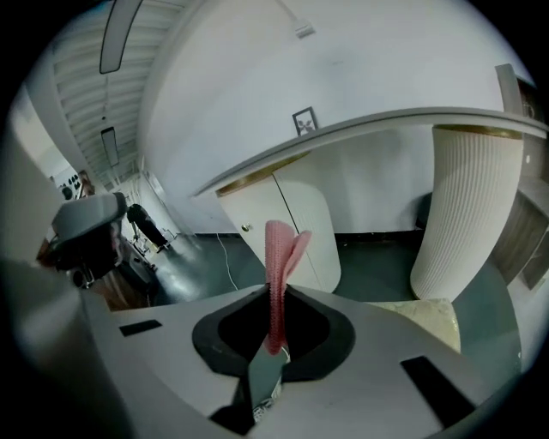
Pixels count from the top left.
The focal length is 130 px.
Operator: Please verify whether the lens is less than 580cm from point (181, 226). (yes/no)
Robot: yes
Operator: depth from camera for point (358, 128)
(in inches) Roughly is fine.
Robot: Somewhere near 6in.
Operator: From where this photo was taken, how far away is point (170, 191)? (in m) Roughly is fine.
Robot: Roughly 1.80m.
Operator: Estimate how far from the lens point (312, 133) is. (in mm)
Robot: Roughly 169mm.
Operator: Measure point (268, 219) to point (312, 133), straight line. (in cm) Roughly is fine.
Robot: Straight line: 25cm.
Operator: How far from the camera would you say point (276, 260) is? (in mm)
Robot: Around 104mm.
